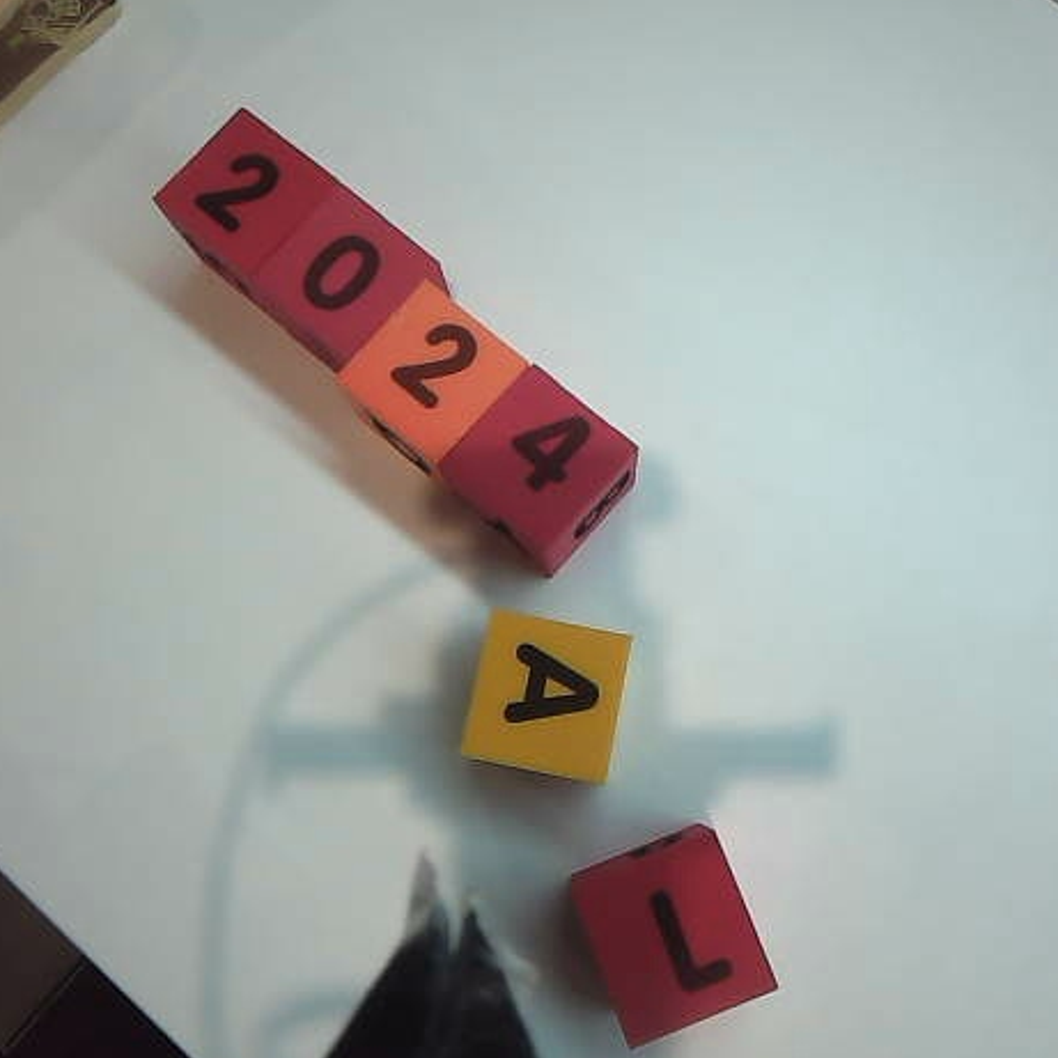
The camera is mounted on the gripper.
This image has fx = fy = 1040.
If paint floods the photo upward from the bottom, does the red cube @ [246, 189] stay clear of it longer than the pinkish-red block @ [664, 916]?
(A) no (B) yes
B
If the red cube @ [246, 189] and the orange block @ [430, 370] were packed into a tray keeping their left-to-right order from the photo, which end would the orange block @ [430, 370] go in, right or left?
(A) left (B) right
B
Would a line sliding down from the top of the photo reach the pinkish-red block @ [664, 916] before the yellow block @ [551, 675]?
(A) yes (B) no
B
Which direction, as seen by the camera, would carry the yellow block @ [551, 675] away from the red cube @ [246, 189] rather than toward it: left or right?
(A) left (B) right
B
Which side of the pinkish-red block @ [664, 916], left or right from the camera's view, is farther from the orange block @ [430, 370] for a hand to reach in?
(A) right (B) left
A
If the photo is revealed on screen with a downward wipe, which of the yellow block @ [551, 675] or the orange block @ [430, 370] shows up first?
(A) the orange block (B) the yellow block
A
